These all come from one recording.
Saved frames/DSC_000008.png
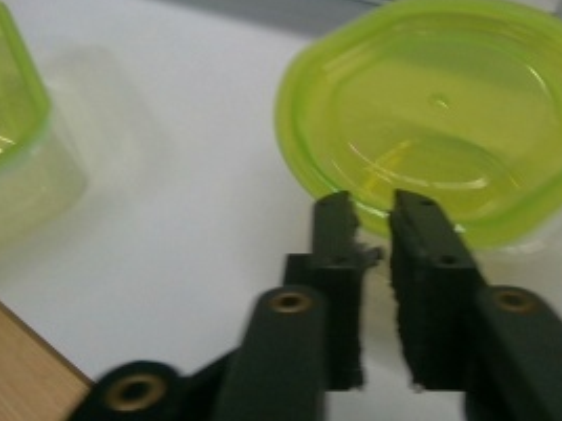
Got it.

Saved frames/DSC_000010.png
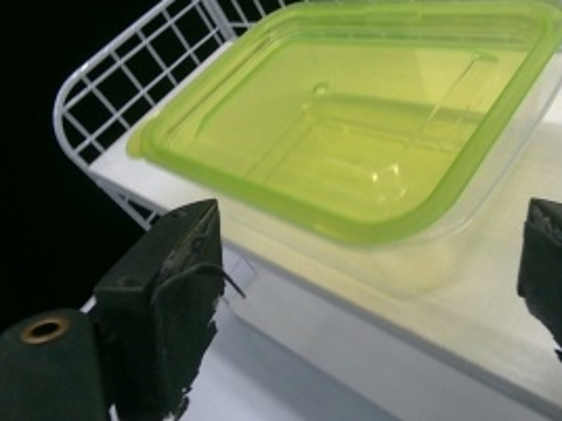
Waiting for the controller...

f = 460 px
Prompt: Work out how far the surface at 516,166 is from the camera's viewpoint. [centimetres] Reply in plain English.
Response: Close to 16.1 cm.

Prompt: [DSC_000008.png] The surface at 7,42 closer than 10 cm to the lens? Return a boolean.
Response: False

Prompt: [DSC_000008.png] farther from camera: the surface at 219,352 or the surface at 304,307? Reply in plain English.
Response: The surface at 219,352, it's more distant.

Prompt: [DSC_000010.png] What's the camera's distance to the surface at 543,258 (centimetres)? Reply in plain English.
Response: 8.3 cm from the camera.

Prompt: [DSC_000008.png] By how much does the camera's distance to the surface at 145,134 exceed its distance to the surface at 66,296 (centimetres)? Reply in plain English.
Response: Just about 4.5 cm.

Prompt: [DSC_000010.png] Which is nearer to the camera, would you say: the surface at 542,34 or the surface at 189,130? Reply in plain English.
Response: Pretty sure it's the surface at 542,34.

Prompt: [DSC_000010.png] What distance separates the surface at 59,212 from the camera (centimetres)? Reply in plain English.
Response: About 66.0 cm.

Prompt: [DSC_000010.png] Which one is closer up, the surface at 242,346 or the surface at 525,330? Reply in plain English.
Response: The surface at 525,330 is closer to the camera.

